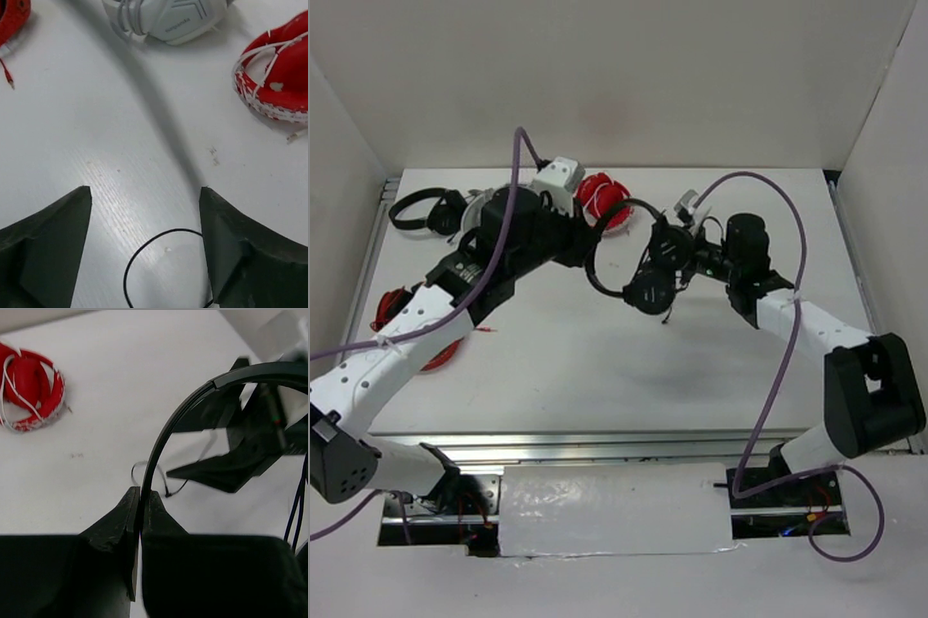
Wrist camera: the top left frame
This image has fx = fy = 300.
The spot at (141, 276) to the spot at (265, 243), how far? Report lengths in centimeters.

approx. 24.8 centimeters

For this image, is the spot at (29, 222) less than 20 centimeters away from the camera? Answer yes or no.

yes

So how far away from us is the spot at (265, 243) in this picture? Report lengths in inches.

approx. 3.2 inches

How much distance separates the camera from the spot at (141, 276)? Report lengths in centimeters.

approx. 30.4 centimeters

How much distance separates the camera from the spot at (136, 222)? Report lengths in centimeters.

approx. 33.1 centimeters

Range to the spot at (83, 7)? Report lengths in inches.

approx. 20.0 inches

